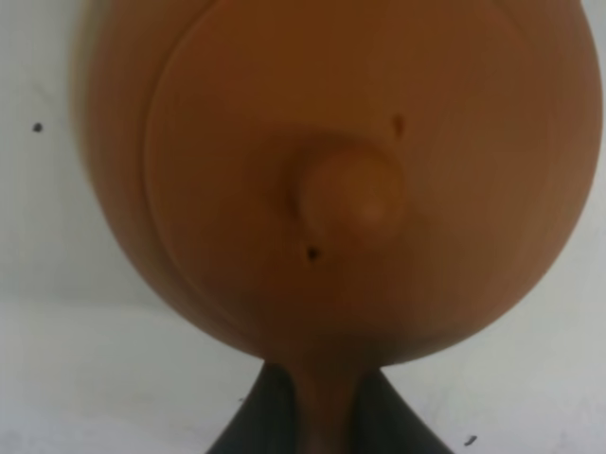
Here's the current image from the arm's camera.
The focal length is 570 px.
Input: Now find how far pixel (194,418) is from pixel (536,325).
A: 3.3 cm
B: 6.0 cm
C: 11.0 cm
Output: C
Input: Pixel (571,345) from pixel (572,296), distance?
Output: 1.8 cm
Input: Work out how far pixel (571,345) is from the camera's viewpoint.
A: 9.4 cm
B: 2.5 cm
C: 4.9 cm
D: 18.1 cm
Output: D
Input: In the actual world, pixel (214,386) is how far from pixel (569,405)?
A: 6.7 cm
B: 11.6 cm
Output: B
Input: What's the depth of pixel (194,418) in this frame?
A: 18.3 cm
B: 28.3 cm
Output: A
Input: From where this photo was taken, how far away is pixel (536,325)?
A: 32.3 cm
B: 106.1 cm
C: 17.8 cm
D: 58.6 cm
Output: C
Input: Tell me how far into the scene pixel (531,376) sits, measured from the camera.
A: 27.9 cm
B: 8.3 cm
C: 12.4 cm
D: 18.6 cm
Output: D
